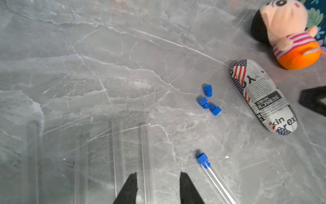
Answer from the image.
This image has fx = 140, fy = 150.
farther from camera: the test tube at (222,189) or the white newsprint-patterned case at (263,97)? Farther: the white newsprint-patterned case
At what distance from the camera does the point at (22,182) appear? The point at (22,182) sits about 6.9 inches away.
What's the straight distance from the blue stopper at (202,158) over to the test tube at (222,189)? My estimate is 2.2 inches.
Camera-to-blue stopper at (202,158) range? Its depth is about 8.7 inches.
Give the depth of the point at (162,180) relative to the camera. 8.3 inches from the camera.
how far is it the white newsprint-patterned case at (263,97) to the point at (249,199) Around 6.7 inches, point to point.
How far back is the point at (255,137) relative to the point at (69,133), as seen by the camera? By about 2.5 inches.
Between the point at (249,199) and the point at (189,47), which is nearer the lens? The point at (249,199) is nearer the lens.
